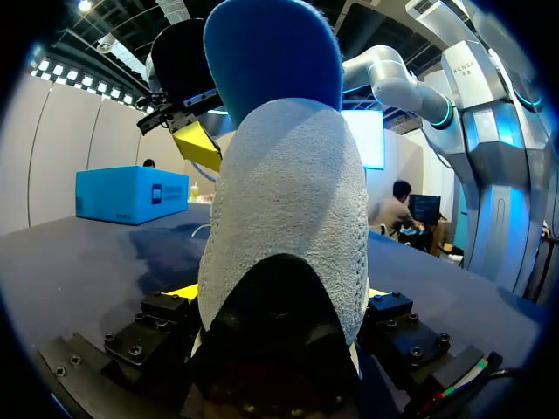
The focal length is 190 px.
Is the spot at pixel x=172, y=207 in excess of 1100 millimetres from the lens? No.
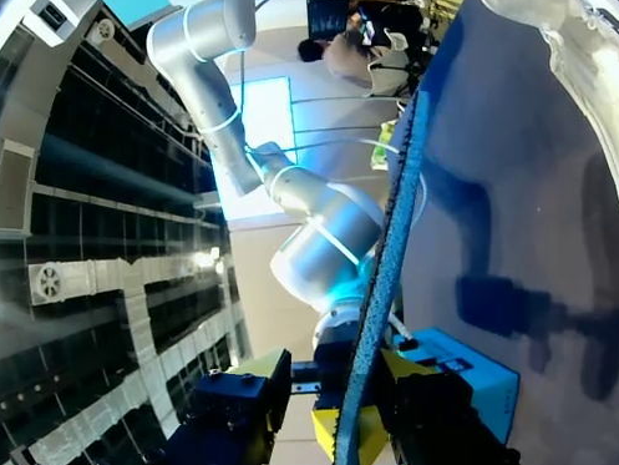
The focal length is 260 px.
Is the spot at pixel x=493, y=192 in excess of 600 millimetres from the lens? No.
